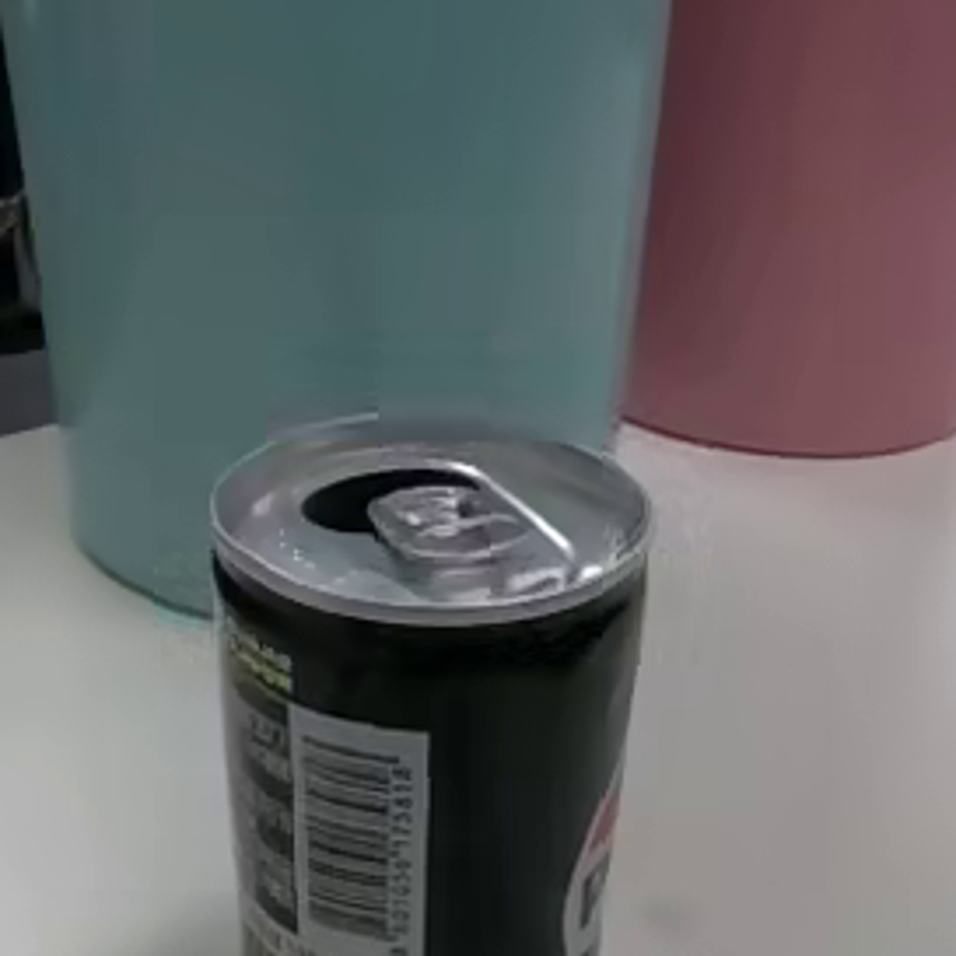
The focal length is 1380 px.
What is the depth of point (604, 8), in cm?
27.8
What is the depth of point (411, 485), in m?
0.17
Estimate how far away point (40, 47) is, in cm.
27.6
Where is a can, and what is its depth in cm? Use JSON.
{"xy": [425, 691], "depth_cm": 14.7}
